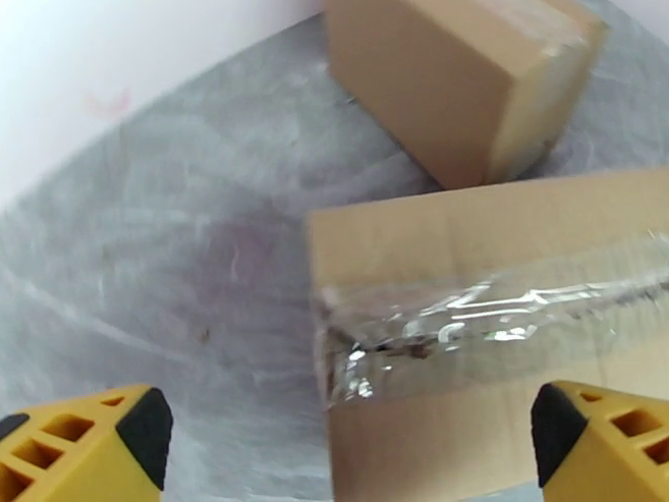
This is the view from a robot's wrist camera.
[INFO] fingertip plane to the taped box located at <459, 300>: 7.1 centimeters
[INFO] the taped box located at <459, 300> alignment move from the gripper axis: right by 4.0 centimeters; down by 2.7 centimeters
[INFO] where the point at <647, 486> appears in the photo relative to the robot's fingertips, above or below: below
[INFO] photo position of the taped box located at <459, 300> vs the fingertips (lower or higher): higher
